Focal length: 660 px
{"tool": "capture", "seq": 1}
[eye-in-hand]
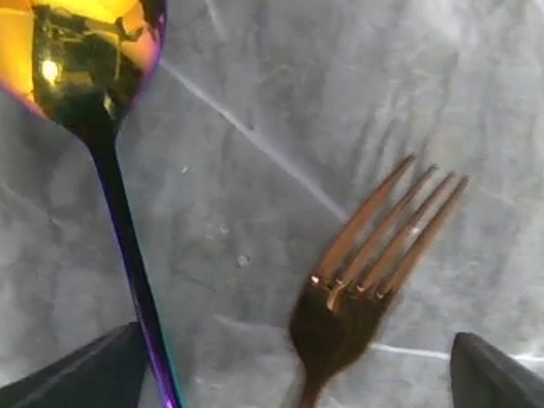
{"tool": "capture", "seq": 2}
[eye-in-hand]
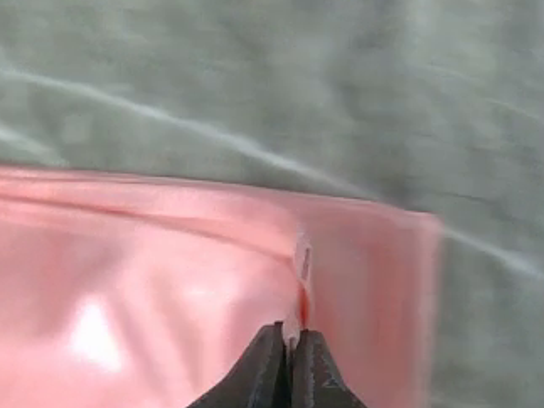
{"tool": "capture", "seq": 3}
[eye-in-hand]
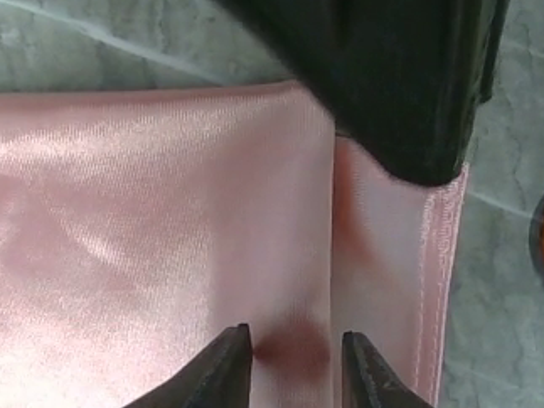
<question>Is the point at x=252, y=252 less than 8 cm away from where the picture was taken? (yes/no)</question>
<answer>no</answer>
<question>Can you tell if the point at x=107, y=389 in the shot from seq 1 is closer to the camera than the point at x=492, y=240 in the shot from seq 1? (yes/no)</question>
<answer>yes</answer>
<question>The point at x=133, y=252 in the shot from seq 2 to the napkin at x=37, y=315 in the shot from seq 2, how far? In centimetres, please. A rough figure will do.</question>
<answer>4 cm</answer>
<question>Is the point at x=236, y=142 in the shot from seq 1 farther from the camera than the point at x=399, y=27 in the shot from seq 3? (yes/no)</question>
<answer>yes</answer>
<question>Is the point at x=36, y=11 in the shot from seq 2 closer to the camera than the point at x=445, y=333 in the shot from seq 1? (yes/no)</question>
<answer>no</answer>
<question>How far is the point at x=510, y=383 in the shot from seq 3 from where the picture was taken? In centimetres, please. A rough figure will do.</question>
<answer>15 cm</answer>
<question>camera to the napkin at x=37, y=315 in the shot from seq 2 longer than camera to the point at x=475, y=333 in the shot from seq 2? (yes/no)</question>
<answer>yes</answer>
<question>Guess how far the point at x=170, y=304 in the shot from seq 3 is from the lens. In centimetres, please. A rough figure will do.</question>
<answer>17 cm</answer>
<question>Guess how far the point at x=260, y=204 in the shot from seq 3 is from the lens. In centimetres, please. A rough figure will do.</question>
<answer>16 cm</answer>
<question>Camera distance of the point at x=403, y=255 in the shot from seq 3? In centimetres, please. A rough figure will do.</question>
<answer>16 cm</answer>
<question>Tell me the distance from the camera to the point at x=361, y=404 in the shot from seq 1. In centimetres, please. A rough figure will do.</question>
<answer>17 cm</answer>
